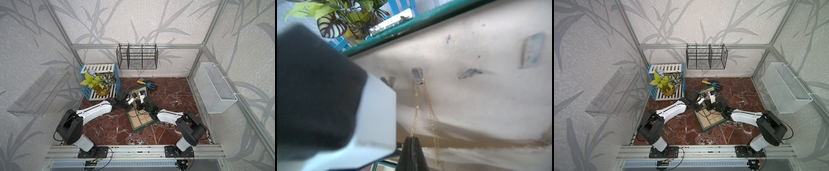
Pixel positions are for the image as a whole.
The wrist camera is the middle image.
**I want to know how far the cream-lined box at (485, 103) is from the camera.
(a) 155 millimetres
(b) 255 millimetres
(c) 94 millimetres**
(c)

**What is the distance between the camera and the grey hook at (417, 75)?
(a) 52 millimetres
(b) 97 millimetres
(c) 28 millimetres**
(b)

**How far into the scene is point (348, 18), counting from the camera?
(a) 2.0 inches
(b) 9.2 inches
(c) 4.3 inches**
(b)

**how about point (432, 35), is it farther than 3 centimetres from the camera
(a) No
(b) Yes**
(b)

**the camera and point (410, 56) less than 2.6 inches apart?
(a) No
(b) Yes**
(a)

